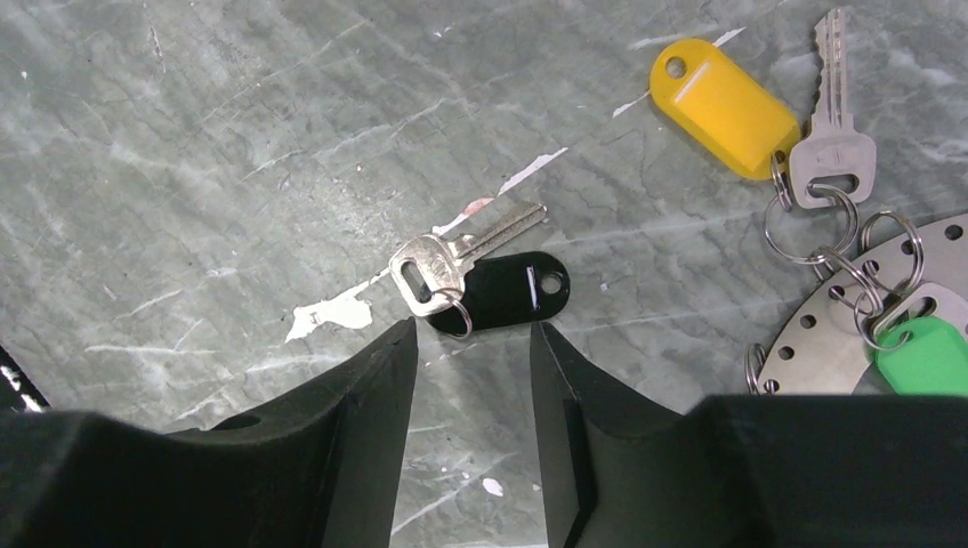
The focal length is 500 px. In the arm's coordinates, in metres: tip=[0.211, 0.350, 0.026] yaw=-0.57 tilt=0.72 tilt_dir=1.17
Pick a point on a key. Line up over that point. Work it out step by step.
Key: at (442, 257)
Going straight down, the gripper lands at: (480, 323)
Gap right in the image ≈ -0.013 m
Gap up in the image ≈ 0.021 m
Image right, in the arm's axes = (cos(yaw), sin(yaw)) = (cos(-0.57), sin(-0.57)) = (0.842, -0.540)
Image up, in the arm's axes = (-sin(yaw), cos(yaw)) = (0.540, 0.842)
Move = gap right · image right + gap up · image up = -0.013 · (0.842, -0.540) + 0.021 · (0.540, 0.842) = (0.000, 0.025) m
New position = tip + move = (0.211, 0.350) + (0.000, 0.025) = (0.211, 0.375) m
Distance to move = √(0.000² + 0.025²) = 0.025 m
Lined up to begin with (within 0.02 m)? 0.025 ≥ 0.02, so no
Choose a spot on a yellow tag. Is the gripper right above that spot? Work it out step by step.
Yellow tag: at (707, 94)
Going straight down, the gripper lands at: (480, 323)
Gap right in the image ≈ 0.065 m
Gap up in the image ≈ 0.069 m
Image right, in the arm's axes = (cos(yaw), sin(yaw)) = (cos(-0.57), sin(-0.57)) = (0.842, -0.540)
Image up, in the arm's axes = (-sin(yaw), cos(yaw)) = (0.540, 0.842)
Move = gap right · image right + gap up · image up = 0.065 · (0.842, -0.540) + 0.069 · (0.540, 0.842) = (0.092, 0.023) m
New position = tip + move = (0.211, 0.350) + (0.092, 0.023) = (0.303, 0.373) m
Distance to move = √(0.092² + 0.023²) = 0.095 m
Lined up (within 0.02 m)? 0.095 ≥ 0.02, so no
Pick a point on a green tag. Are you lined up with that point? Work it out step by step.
Green tag: at (922, 368)
Going straight down, the gripper lands at: (480, 323)
Gap right in the image ≈ 0.130 m
Gap up in the image ≈ -0.009 m
Image right, in the arm's axes = (cos(yaw), sin(yaw)) = (cos(-0.57), sin(-0.57)) = (0.842, -0.540)
Image up, in the arm's axes = (-sin(yaw), cos(yaw)) = (0.540, 0.842)
Move = gap right · image right + gap up · image up = 0.130 · (0.842, -0.540) + (-0.009) · (0.540, 0.842) = (0.105, -0.078) m
New position = tip + move = (0.211, 0.350) + (0.105, -0.078) = (0.316, 0.272) m
Distance to move = √(0.105² + (-0.078)²) = 0.131 m
Lined up (within 0.02 m)? 0.131 ≥ 0.02, so no
